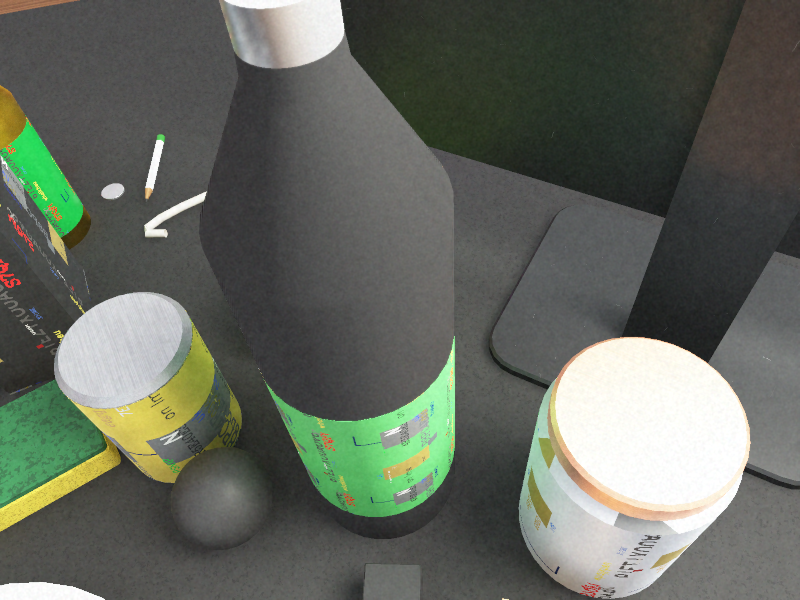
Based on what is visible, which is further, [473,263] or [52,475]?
[473,263]

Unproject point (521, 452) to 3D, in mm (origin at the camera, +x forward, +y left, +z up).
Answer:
(408, -77, -96)

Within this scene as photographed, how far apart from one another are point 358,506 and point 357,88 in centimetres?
23.2

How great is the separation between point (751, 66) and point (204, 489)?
0.33 m

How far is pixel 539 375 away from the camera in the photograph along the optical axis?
0.43 meters

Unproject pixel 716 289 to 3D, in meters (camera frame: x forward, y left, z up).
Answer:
(0.367, -0.180, 0.006)

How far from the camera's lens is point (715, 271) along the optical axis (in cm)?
35.8

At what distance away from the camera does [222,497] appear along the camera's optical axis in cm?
34.8

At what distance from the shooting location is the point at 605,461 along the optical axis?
260 mm

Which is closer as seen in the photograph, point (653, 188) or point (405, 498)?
point (405, 498)

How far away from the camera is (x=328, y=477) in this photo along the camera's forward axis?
1.040ft

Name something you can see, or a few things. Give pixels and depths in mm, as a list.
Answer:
- coin (112,191): 580 mm
- pencil (154,166): 590 mm

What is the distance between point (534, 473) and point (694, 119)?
0.20 m

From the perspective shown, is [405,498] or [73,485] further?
[73,485]

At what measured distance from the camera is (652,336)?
424mm

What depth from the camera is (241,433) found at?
16.91 inches

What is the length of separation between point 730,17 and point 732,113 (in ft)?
0.14

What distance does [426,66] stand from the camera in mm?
386
